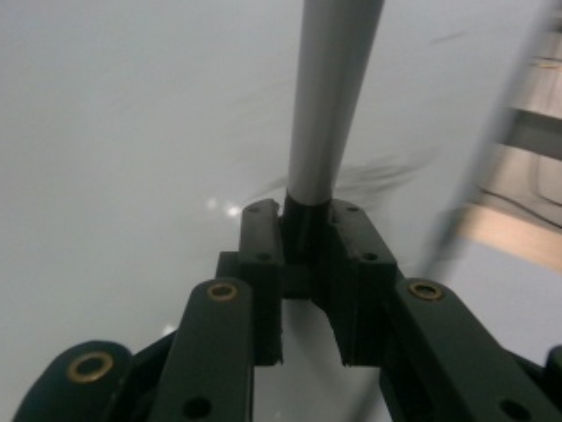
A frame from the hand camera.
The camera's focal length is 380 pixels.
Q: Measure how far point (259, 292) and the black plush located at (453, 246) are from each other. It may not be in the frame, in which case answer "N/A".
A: N/A
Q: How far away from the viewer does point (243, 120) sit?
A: 14.8 centimetres
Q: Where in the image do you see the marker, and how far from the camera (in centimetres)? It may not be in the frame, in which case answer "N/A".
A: (329, 97), 6.6 centimetres
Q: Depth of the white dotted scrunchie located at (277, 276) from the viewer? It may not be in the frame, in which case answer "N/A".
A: N/A
